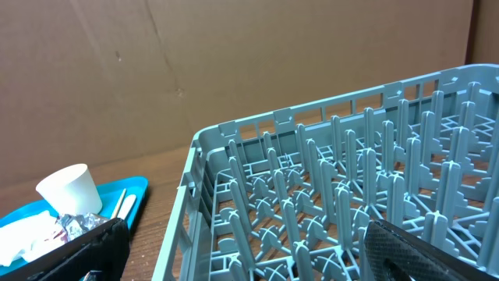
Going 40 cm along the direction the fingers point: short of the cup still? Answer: No.
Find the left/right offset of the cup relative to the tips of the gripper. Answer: Looks like 28.1 cm left.
